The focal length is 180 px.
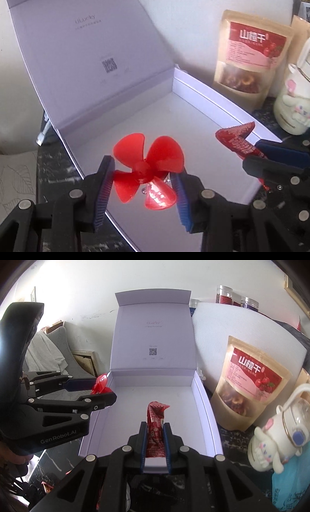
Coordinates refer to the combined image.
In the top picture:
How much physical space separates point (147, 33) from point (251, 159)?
0.254 m

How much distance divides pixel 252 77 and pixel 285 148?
0.180m

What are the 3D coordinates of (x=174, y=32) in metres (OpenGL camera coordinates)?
(0.037, 0.168, -0.284)

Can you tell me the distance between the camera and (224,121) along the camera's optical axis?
0.274 m

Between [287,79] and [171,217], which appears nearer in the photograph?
[171,217]

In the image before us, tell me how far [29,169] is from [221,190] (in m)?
0.613

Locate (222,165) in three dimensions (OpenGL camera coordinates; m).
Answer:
(0.099, -0.059, -0.242)

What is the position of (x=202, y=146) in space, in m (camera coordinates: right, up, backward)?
(0.073, -0.032, -0.262)

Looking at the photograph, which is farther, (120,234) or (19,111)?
(19,111)

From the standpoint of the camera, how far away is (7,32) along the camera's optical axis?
0.298 m

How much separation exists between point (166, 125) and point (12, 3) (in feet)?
1.098

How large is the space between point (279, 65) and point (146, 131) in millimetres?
285

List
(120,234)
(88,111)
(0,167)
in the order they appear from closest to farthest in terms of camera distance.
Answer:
(120,234) < (88,111) < (0,167)

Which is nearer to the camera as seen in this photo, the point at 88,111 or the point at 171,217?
the point at 171,217

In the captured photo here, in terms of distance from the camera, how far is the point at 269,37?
20.6 centimetres

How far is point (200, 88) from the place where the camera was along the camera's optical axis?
281 mm

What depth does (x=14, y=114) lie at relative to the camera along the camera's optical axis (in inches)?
19.27

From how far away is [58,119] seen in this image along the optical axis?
0.206m

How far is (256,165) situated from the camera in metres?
0.114

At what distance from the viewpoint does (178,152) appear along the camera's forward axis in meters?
0.102

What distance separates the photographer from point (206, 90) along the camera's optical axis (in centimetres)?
27.3

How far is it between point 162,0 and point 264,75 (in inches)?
8.81

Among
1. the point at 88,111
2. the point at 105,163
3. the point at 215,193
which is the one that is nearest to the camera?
the point at 215,193
